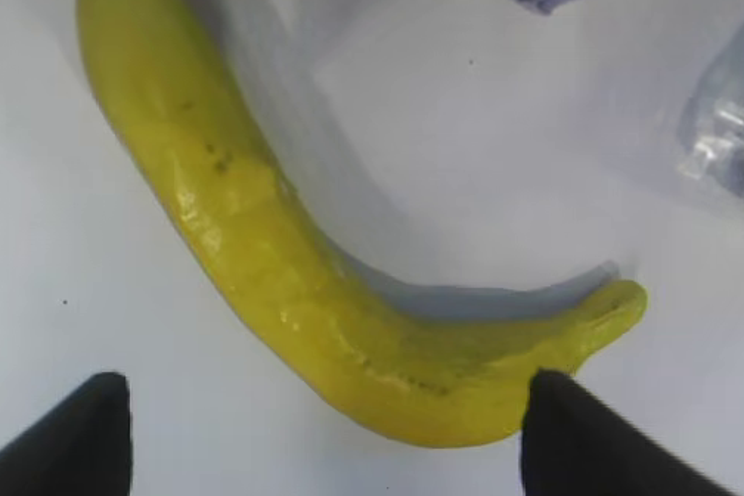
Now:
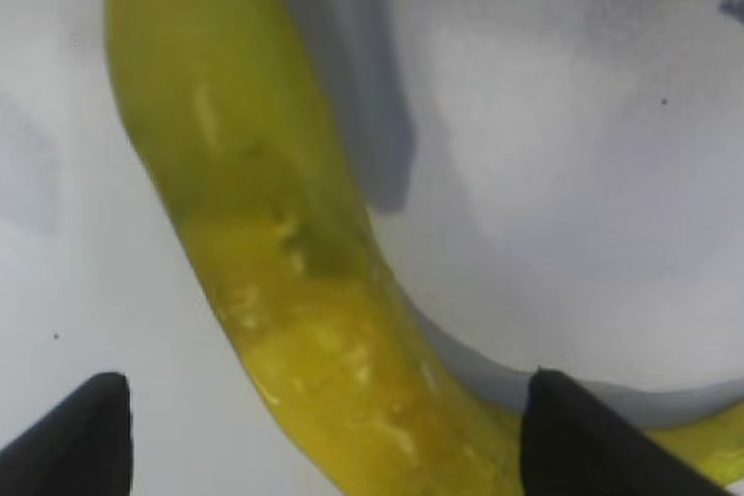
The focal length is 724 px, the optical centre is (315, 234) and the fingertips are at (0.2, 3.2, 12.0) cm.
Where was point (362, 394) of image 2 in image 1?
[290, 280]
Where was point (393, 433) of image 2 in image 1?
[317, 308]
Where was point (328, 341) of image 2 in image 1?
[259, 240]
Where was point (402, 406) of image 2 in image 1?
[321, 286]
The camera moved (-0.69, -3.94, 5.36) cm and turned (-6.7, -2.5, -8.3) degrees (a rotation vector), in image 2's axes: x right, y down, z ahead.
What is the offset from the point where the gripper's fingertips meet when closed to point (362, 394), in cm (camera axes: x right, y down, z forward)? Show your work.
In image 1: (290, 280)
Lens distortion: small
With the camera's turn undone = (290, 280) rotated by (6.7, 2.5, 8.3) degrees = (321, 194)
Shift in y = 194 − 394 = -200 px
Pixels from centre = 194 − 234 = -40 px
Depth = (focal length × move down − pixels from centre × move ahead) ÷ shift = (724 × (-3.94) − (-40) × 5.36) ÷ (-200) = (-2852.56 − (-214.4)) ÷ (-200) = -2638.16 ÷ (-200) = 13.2 cm
Right of the camera = (x − centre x) × depth ÷ focal length = (362 − 315) × 13.2 ÷ 724 = 0.9 cm
Down from the camera = (y − centre y) × depth ÷ focal length = (394 − 234) × 13.2 ÷ 724 = 2.9 cm
From the fingertips = (right, down, depth) − fingertips = (0.9, 2.9, 13.2) − (0.2, 3.2, 12.0) = (0.7, -0.3, 1.2) cm
Would closing now pinch that exact spot? maybe
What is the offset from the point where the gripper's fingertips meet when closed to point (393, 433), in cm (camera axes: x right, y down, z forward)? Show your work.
In image 1: (317, 308)
Lens distortion: small
With the camera's turn undone = (317, 308) rotated by (6.7, 2.5, 8.3) degrees = (344, 225)
Shift in y = 225 − 433 = -208 px
Pixels from centre = 225 − 234 = -9 px
Depth = (focal length × move down − pixels from centre × move ahead) ÷ shift = (724 × (-3.94) − (-9) × 5.36) ÷ (-208) = (-2852.56 − (-48.24)) ÷ (-208) = -2804.32 ÷ (-208) = 13.5 cm
Right of the camera = (x − centre x) × depth ÷ focal length = (393 − 315) × 13.5 ÷ 724 = 1.5 cm
Down from the camera = (y − centre y) × depth ÷ focal length = (433 − 234) × 13.5 ÷ 724 = 3.7 cm
From the fingertips = (right, down, depth) − fingertips = (1.5, 3.7, 13.5) − (0.2, 3.2, 12.0) = (1.3, 0.5, 1.5) cm
Would closing now pinch that exact spot? maybe
